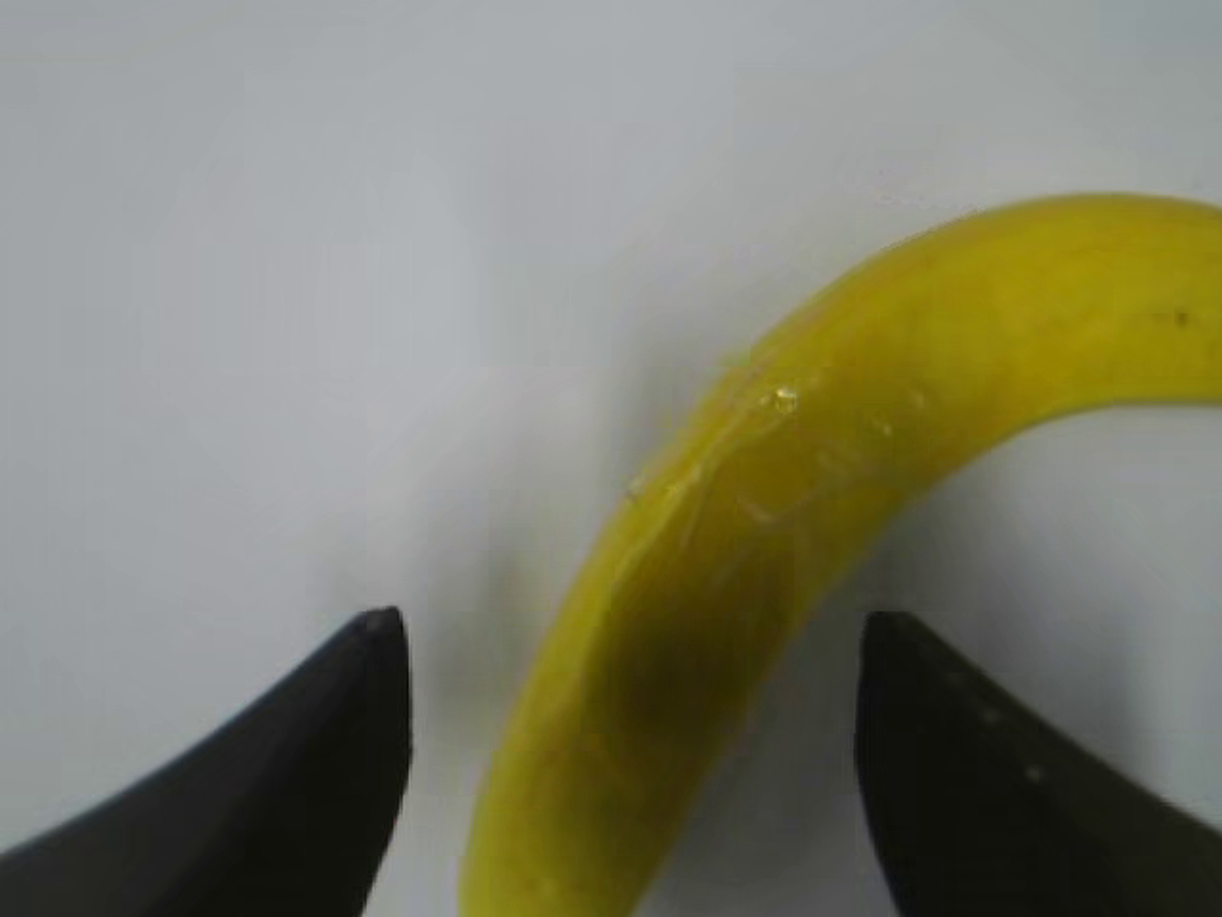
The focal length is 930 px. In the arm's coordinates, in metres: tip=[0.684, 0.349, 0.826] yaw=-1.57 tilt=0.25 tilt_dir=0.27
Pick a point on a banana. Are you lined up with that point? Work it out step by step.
Banana: at (802, 518)
Spot straight below the gripper: (640, 631)
Gap right in the picture ≈ 0.024 m
Gap up in the picture ≈ 0.017 m
Picture right, in the arm's axes = (cos(yaw), sin(yaw)) = (cos(-1.57), sin(-1.57)) = (0.001, -1.000)
Picture up, in the arm's axes = (-sin(yaw), cos(yaw)) = (1.000, 0.001)
Move = gap right × picture right + gap up × picture up = 0.024 × (0.001, -1.000) + 0.017 × (1.000, 0.001) = (0.017, -0.024) m
Target = tip + move = (0.684, 0.349) + (0.017, -0.024) = (0.701, 0.325) m
Distance to move = √(0.017² + (-0.024)²) = 0.029 m
Lined up (within 0.02 m)? 0.029 ≥ 0.02, so no
